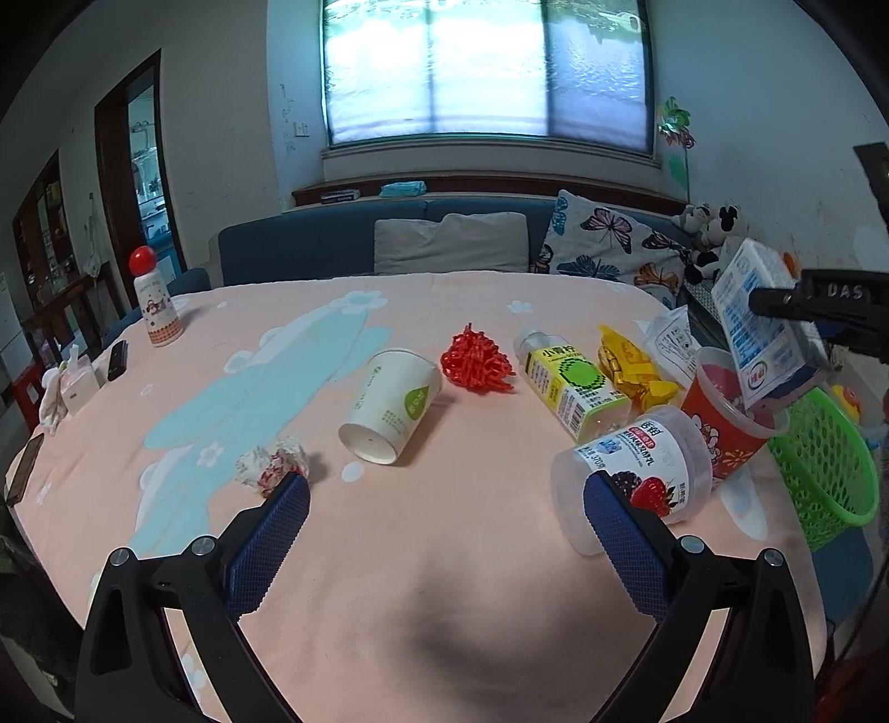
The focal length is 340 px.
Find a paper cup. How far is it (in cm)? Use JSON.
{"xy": [392, 406], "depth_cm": 26.1}
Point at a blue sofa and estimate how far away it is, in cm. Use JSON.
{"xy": [334, 251], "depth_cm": 130.2}
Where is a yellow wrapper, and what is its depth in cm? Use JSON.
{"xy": [634, 362], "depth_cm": 27.2}
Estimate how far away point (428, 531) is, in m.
0.228
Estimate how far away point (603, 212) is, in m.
1.062
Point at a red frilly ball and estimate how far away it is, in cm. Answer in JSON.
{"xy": [475, 362], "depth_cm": 32.3}
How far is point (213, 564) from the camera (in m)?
0.058
